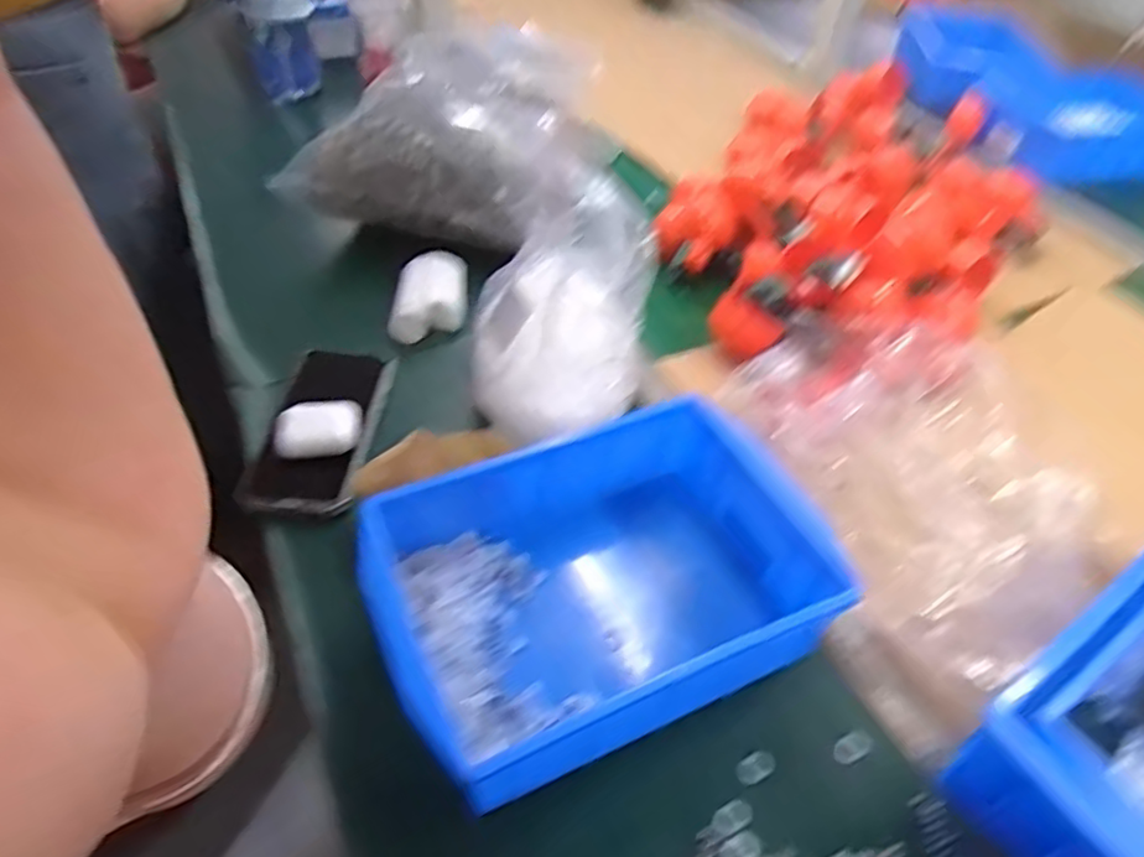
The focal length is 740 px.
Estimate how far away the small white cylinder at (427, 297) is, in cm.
67.2
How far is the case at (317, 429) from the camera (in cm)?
53.8
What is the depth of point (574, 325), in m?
0.468
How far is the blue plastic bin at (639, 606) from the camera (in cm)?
44.6
